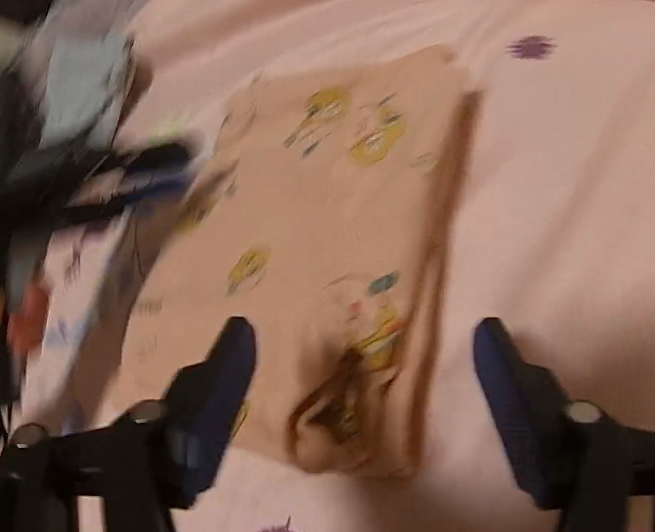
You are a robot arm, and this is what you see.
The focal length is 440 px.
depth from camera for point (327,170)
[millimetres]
The depth is 212 mm.
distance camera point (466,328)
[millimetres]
That's 153 mm.
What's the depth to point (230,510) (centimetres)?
Depth: 16.7 cm.
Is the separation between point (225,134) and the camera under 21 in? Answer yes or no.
Yes
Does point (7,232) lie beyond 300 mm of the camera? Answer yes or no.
No
